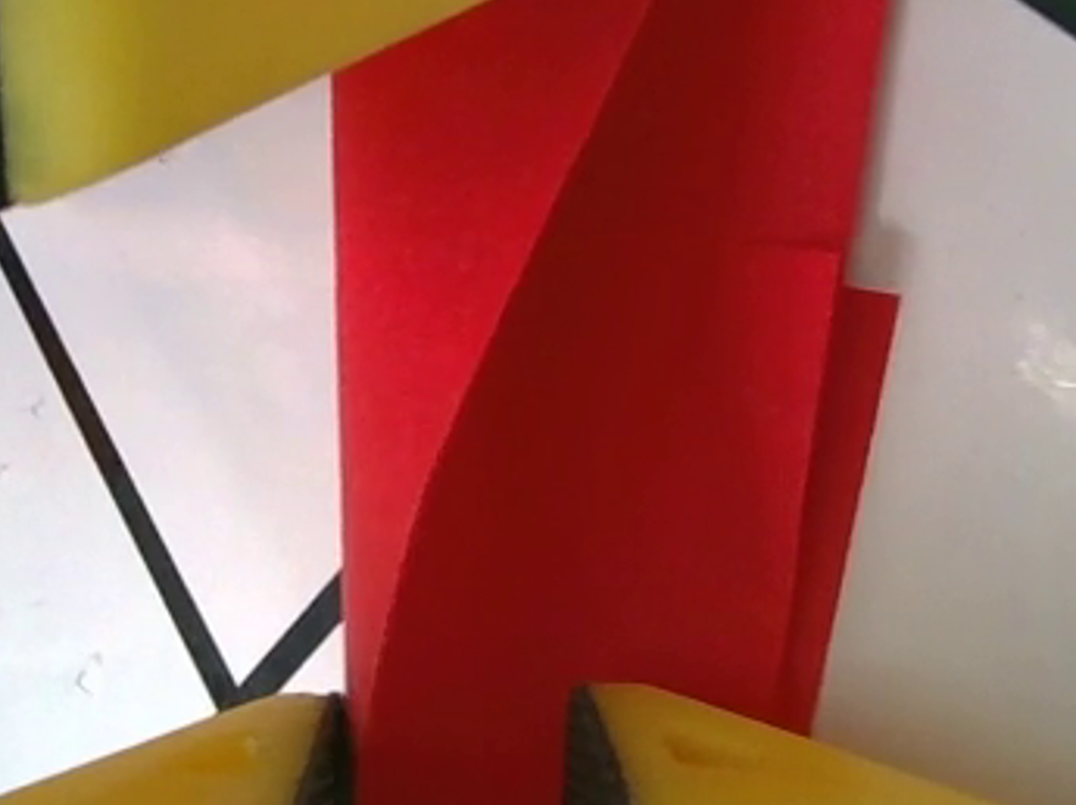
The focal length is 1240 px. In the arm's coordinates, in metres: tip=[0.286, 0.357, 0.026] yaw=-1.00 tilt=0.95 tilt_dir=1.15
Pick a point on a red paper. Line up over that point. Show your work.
Red paper: at (684, 319)
Where the gripper would land: (476, 753)
Offset right in the picture: about 0.018 m
Offset up in the picture: about 0.032 m
Picture right, in the arm's axes = (cos(yaw), sin(yaw)) = (cos(-1.00), sin(-1.00)) = (0.540, -0.841)
Picture up, in the arm's axes = (-sin(yaw), cos(yaw)) = (0.841, 0.540)
Move = offset right * picture right + offset up * picture up = 0.018 * (0.540, -0.841) + 0.032 * (0.841, 0.540) = (0.037, 0.002) m
New position = tip + move = (0.286, 0.357) + (0.037, 0.002) = (0.323, 0.359) m
Distance to move = sqrt(0.037^2 + 0.002^2) = 0.037 m
Already lined up (within 0.02 m)? 0.037 >= 0.02, so no
